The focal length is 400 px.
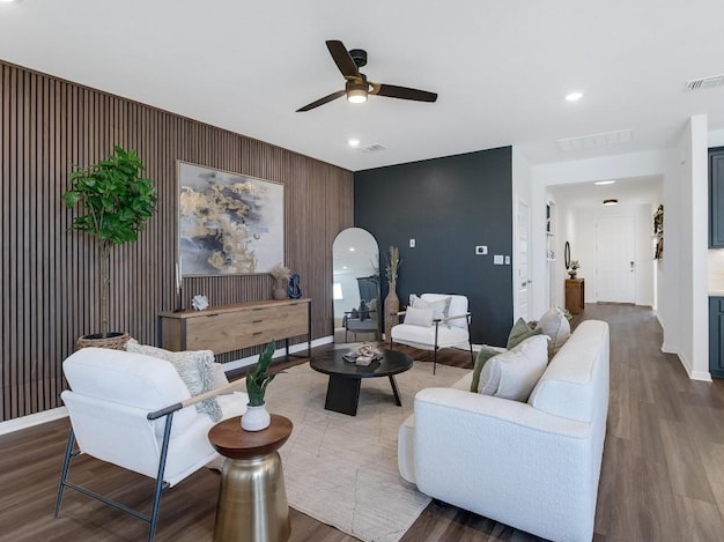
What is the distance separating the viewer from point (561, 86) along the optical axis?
131 inches

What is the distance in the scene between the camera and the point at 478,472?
5.79 ft

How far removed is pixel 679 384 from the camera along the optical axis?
397 centimetres

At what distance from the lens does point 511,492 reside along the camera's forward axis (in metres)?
1.70

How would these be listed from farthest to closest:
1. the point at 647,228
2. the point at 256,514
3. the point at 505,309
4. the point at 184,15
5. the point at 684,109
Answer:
1. the point at 647,228
2. the point at 505,309
3. the point at 684,109
4. the point at 184,15
5. the point at 256,514

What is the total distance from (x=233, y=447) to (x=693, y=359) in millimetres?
4758

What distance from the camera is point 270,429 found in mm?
1753

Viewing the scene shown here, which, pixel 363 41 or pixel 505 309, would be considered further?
pixel 505 309

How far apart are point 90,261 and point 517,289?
4.76 meters

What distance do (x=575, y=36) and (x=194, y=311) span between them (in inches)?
152

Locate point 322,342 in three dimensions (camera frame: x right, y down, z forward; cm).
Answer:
(-59, 107, 590)

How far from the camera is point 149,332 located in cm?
382

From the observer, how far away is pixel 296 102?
12.0 feet

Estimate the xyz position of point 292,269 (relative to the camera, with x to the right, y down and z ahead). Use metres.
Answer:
(-0.95, -0.02, 5.39)

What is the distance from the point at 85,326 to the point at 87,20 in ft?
7.58

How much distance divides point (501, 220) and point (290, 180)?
288cm

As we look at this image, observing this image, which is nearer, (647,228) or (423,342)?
(423,342)

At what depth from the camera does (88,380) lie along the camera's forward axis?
1818 mm

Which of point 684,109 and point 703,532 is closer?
point 703,532

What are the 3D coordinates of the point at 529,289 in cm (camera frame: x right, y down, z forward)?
(246, 27, 582)

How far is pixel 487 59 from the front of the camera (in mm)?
2890

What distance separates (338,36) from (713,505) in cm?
341

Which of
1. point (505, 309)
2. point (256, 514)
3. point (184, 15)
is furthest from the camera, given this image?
point (505, 309)
